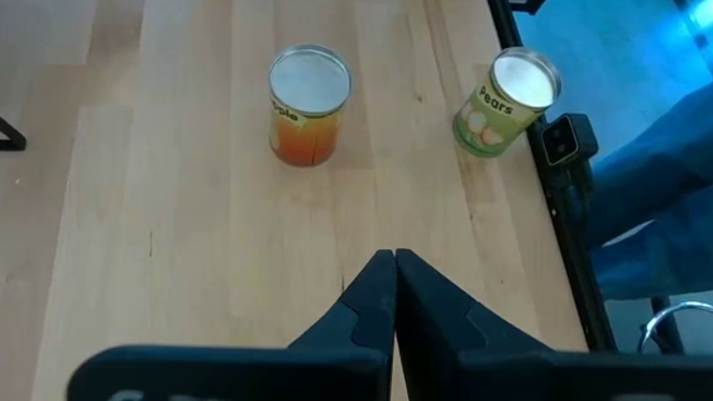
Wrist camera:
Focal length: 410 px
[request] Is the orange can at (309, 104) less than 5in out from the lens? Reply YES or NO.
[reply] NO.
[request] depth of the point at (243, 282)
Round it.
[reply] Its depth is about 36cm.
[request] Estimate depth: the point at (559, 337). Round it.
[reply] Approximately 39cm.
